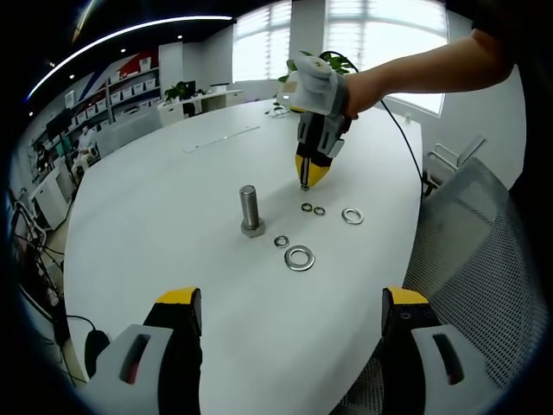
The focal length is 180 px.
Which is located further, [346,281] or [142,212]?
[142,212]

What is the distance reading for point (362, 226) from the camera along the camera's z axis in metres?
0.260

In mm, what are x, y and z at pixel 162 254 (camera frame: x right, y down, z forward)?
(-171, 59, 205)

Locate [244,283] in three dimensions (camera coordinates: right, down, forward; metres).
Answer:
(-0.045, 0.079, 0.188)

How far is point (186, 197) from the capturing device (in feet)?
0.990

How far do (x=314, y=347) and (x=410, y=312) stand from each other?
108 millimetres

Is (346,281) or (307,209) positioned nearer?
(346,281)

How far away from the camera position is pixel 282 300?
17.5 cm

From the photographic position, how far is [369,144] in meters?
0.552

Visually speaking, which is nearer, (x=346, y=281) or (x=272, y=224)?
(x=346, y=281)

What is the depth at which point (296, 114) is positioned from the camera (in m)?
0.835

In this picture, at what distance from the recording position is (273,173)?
1.209 ft

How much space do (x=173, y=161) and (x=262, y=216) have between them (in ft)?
1.156

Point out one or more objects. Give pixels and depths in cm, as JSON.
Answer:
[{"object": "large bolt", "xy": [251, 211], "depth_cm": 22.0}]

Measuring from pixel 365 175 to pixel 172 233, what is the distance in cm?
39.9

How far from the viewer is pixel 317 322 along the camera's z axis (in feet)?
0.511

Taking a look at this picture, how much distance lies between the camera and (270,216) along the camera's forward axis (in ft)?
0.886

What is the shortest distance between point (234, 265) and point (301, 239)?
9.3 centimetres
